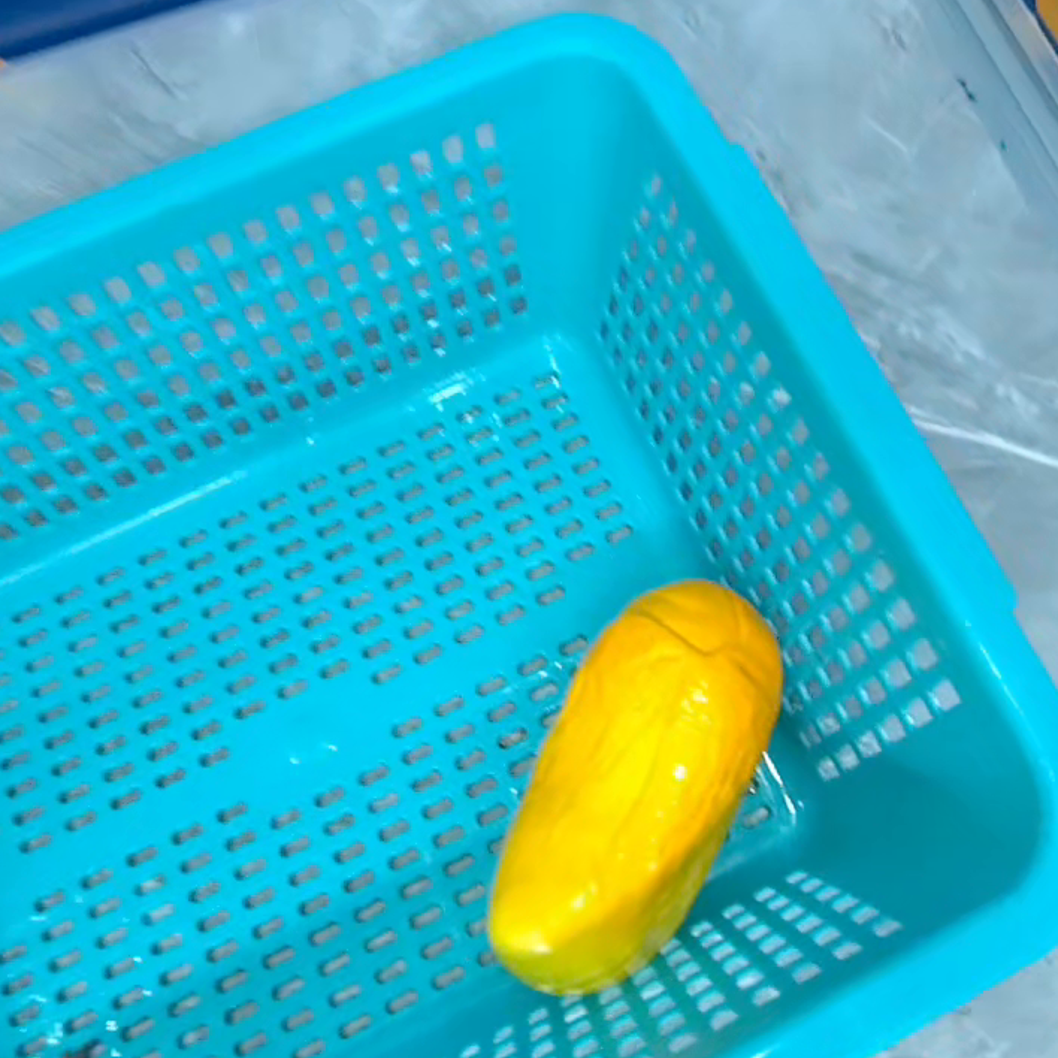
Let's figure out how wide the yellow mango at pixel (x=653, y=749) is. 0.055 m.
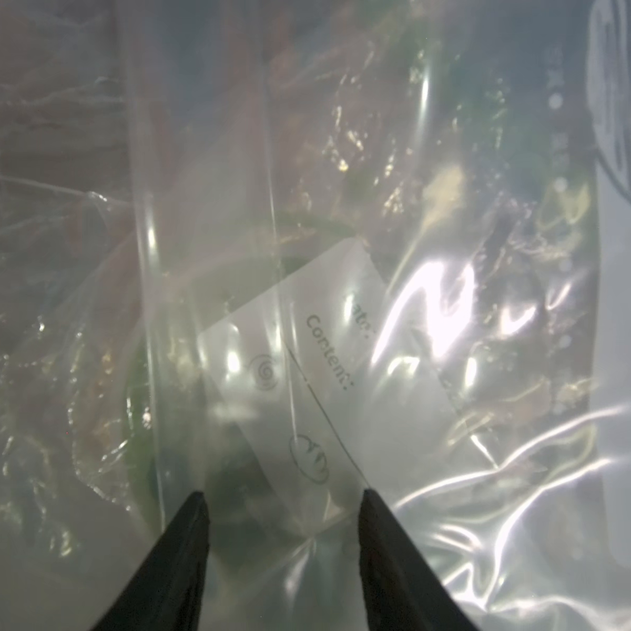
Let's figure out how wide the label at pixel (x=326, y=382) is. 0.056 m.
